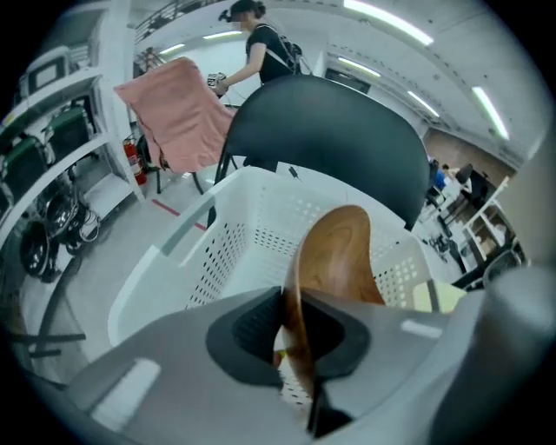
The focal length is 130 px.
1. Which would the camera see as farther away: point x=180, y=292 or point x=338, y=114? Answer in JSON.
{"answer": "point x=338, y=114"}
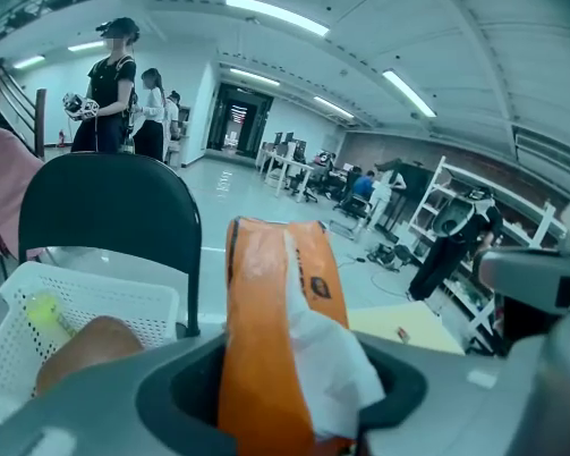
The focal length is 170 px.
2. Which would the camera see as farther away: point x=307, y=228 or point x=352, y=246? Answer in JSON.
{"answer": "point x=352, y=246"}
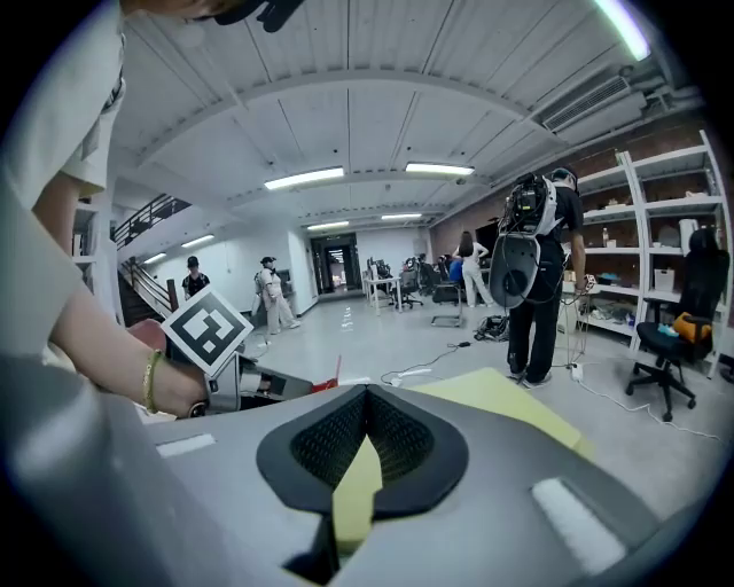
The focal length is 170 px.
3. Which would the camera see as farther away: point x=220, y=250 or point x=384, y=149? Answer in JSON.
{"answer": "point x=220, y=250"}
